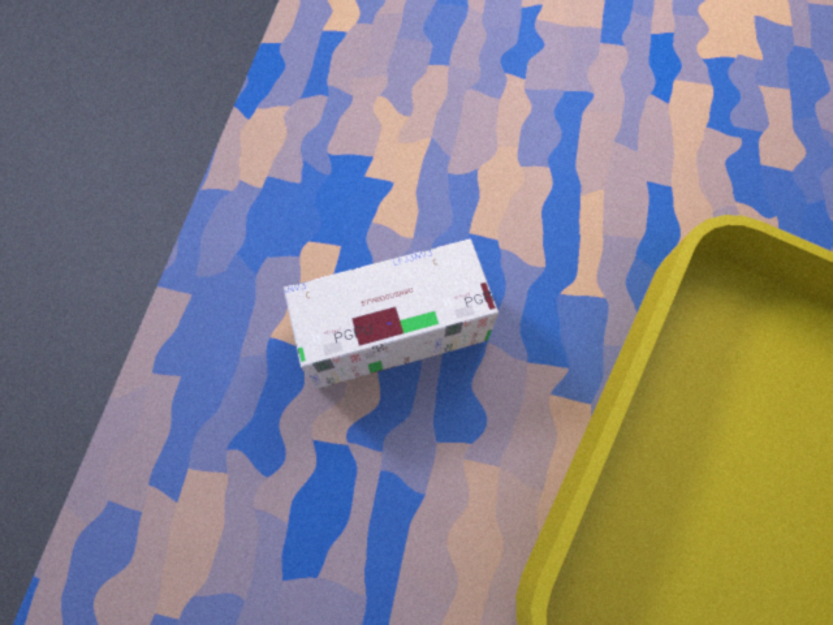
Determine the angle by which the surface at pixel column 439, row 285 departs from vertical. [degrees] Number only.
90
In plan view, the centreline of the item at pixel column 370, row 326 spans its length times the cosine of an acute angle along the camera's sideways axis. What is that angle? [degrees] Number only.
16
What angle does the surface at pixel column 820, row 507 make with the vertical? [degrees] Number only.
90
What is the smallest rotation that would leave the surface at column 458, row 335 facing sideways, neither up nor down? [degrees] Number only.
0
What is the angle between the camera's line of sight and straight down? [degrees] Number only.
22
